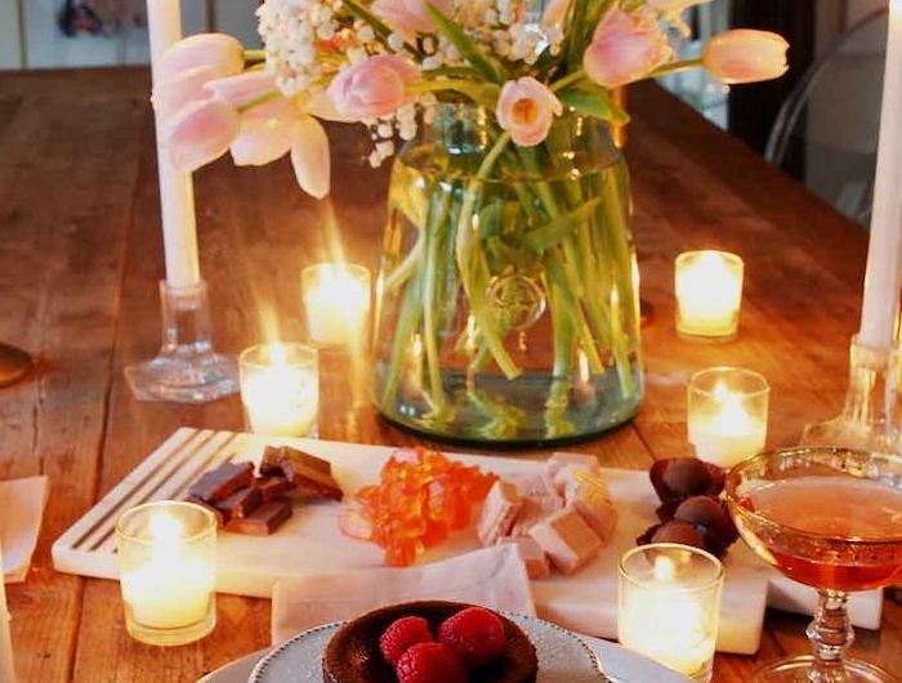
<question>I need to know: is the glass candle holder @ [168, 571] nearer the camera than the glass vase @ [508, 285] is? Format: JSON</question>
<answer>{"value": true}</answer>
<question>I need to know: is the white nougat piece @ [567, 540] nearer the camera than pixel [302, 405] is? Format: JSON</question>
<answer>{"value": true}</answer>
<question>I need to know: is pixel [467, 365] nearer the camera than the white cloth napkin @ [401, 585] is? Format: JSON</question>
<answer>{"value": false}</answer>
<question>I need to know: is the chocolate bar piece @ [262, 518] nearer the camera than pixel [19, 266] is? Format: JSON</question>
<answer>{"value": true}</answer>
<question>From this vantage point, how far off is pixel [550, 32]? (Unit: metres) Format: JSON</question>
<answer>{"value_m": 1.477}</answer>
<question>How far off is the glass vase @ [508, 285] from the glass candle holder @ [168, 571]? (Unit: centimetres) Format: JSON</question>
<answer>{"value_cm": 32.9}</answer>
